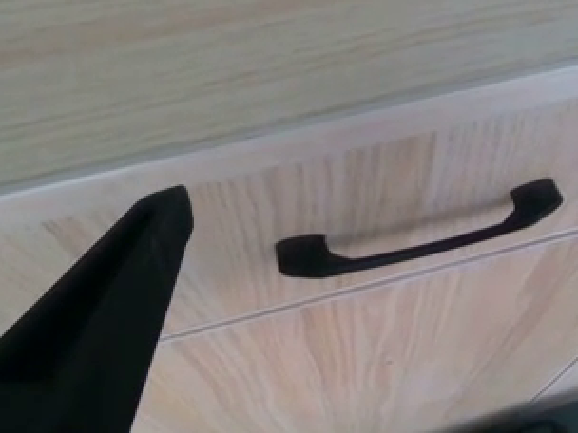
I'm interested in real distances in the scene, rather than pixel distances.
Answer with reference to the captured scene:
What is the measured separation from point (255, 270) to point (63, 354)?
0.560 ft

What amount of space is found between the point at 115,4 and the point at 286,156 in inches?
2.89

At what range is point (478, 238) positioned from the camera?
24.6cm

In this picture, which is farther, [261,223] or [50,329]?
[261,223]

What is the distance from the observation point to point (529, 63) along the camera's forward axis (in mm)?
189

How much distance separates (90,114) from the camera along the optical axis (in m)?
0.194

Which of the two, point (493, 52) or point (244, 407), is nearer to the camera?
point (493, 52)

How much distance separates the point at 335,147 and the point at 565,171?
0.109 meters

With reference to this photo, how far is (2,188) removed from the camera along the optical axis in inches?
7.42

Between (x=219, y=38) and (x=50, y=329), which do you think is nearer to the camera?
(x=50, y=329)

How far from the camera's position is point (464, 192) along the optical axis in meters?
0.239

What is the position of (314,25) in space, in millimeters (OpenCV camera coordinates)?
(9, -61, 200)

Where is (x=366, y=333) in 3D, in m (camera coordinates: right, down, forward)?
(0.046, 0.069, 0.368)

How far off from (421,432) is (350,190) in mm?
611

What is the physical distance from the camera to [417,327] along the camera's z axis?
1.248 feet

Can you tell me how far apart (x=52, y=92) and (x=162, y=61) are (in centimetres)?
3.3

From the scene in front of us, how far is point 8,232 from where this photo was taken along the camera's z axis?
20.2cm

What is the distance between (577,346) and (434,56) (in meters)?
0.461

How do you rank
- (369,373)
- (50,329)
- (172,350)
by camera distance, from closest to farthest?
(50,329) < (172,350) < (369,373)

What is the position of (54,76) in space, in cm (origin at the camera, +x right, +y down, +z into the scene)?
(-6.8, -4.2, 20.0)

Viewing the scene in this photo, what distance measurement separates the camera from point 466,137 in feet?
0.676

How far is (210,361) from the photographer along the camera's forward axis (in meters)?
0.350

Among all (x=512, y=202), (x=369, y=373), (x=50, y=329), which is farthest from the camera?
(x=369, y=373)
